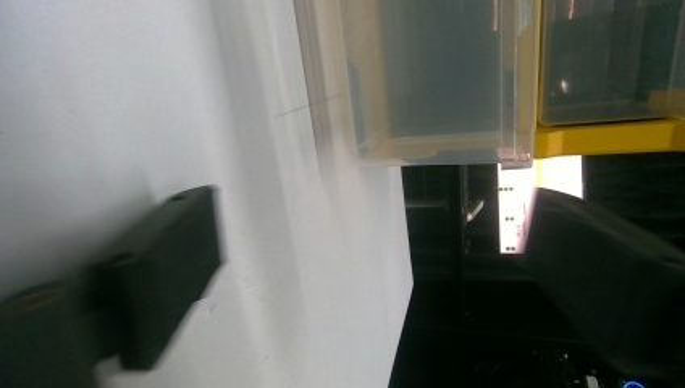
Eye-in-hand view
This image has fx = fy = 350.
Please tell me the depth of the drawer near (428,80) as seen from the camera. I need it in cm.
23.5 centimetres.
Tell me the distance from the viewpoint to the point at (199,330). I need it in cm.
11.0 centimetres.
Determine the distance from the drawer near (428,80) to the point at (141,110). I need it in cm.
19.0 centimetres.
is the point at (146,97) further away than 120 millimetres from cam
No.
